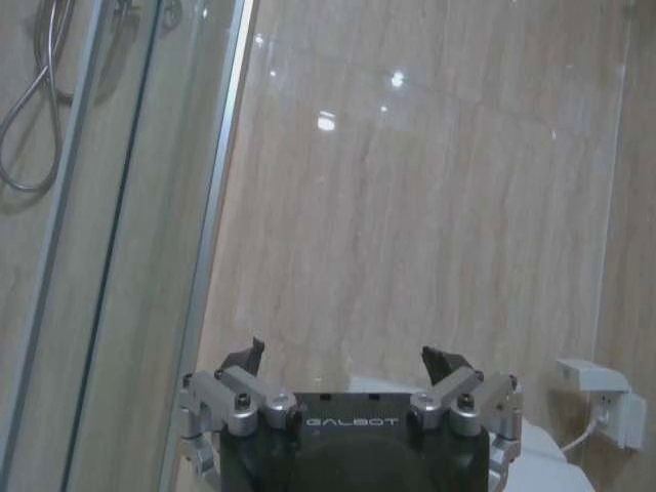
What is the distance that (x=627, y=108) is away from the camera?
83.8 centimetres

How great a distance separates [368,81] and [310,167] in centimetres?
24.0

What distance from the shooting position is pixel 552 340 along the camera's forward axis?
2.683 ft

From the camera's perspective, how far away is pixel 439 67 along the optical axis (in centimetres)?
91.2

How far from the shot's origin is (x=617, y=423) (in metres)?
0.716

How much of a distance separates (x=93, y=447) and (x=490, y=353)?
0.815m

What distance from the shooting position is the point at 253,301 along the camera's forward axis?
78.0cm

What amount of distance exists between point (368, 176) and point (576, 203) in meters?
0.538

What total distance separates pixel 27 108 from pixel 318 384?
0.887 m

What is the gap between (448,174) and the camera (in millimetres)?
828

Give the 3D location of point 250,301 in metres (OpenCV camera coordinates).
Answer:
(-0.183, 0.089, 0.780)

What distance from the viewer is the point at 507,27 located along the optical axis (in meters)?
0.942

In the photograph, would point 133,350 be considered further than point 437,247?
No

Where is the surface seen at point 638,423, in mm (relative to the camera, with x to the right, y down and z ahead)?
(660, 276, 701)

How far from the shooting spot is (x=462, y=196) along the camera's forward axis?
828mm

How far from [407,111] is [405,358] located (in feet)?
1.512

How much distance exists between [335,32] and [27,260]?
2.803 ft

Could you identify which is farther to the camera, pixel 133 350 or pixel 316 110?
pixel 316 110

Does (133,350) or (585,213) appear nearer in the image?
(133,350)

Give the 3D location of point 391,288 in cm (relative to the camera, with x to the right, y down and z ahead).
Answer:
(15.0, 6.8, 80.4)

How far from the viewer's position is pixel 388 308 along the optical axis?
80.1 cm
